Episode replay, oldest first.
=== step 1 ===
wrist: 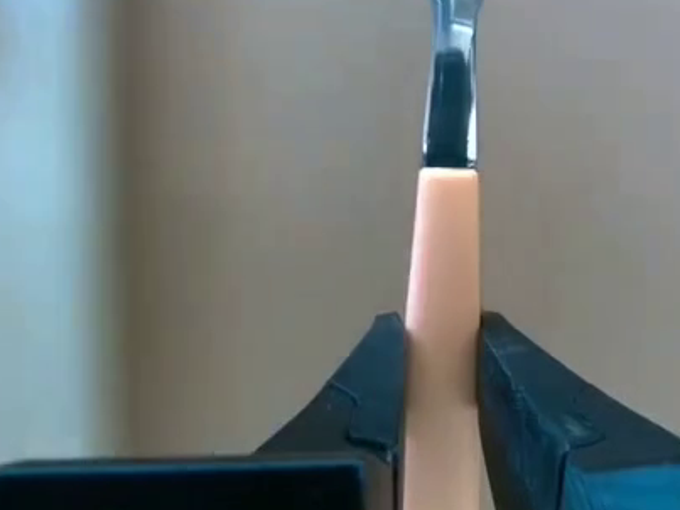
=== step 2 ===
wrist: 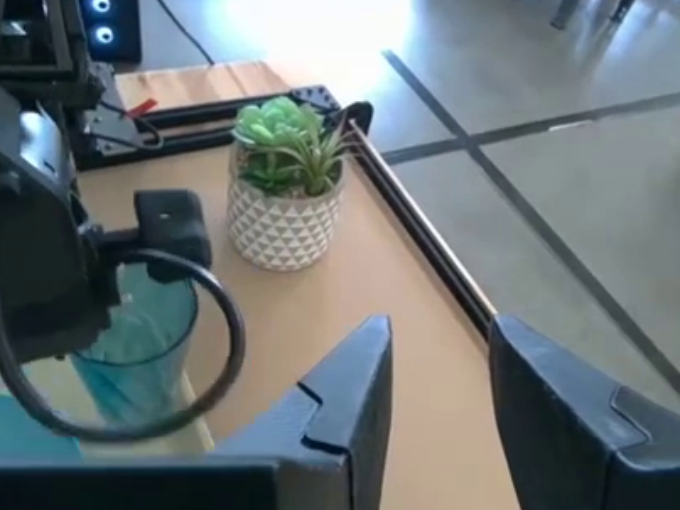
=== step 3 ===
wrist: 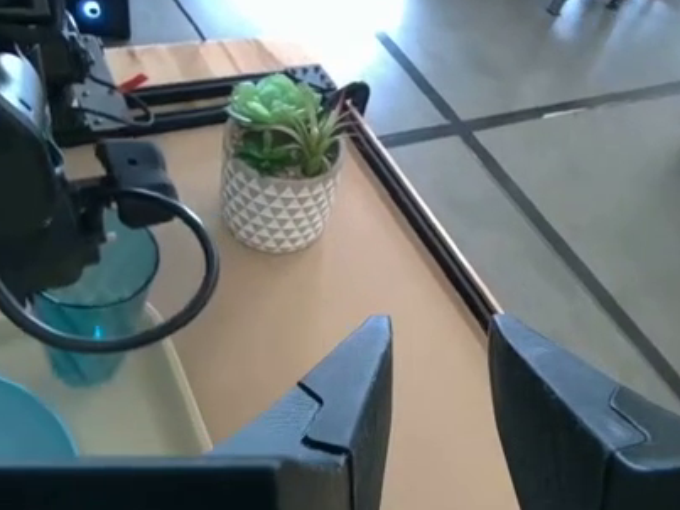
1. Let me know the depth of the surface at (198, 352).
roughly 23.5 in
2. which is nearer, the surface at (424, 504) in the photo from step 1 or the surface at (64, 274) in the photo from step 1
the surface at (424, 504) in the photo from step 1
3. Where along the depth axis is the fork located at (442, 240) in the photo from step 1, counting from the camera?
roughly 3.9 in
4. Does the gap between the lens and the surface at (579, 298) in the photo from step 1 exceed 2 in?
yes
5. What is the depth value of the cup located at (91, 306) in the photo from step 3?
roughly 16.9 in
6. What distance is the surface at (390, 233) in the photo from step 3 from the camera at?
roughly 29.7 in
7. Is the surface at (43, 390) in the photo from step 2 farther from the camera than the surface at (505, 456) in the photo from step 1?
yes
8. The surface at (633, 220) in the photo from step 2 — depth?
roughly 94.8 in
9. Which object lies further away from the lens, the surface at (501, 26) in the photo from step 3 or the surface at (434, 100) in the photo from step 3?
the surface at (501, 26) in the photo from step 3
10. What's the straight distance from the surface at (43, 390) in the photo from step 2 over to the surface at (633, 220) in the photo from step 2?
roughly 97.9 in
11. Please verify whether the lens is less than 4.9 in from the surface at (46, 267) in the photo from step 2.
no
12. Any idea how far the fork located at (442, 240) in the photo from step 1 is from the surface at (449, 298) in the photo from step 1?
roughly 0.4 in
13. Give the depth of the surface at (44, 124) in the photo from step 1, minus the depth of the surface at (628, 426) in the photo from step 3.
3.4 in
